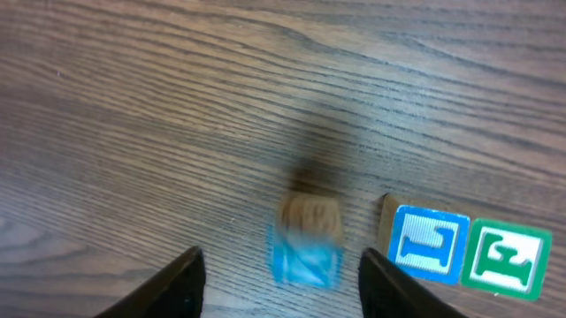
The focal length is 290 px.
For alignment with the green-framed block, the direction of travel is right.
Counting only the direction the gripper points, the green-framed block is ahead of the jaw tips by 0.7 inches.
